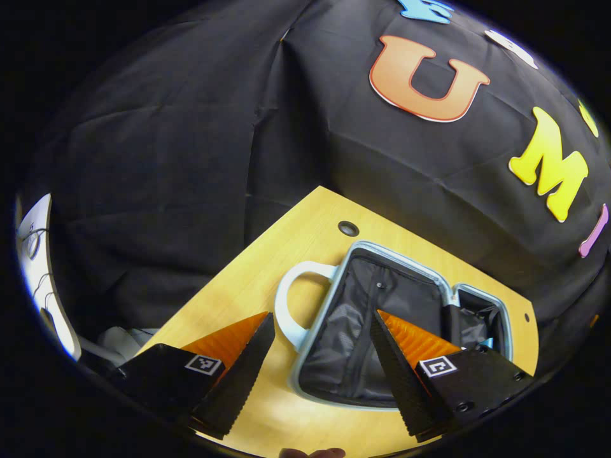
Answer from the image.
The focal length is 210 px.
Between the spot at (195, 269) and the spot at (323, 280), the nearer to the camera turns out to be the spot at (323, 280).
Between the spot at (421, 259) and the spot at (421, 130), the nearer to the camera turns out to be the spot at (421, 130).
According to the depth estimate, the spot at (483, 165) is 32 cm from the camera.
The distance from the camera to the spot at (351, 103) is 39 cm.
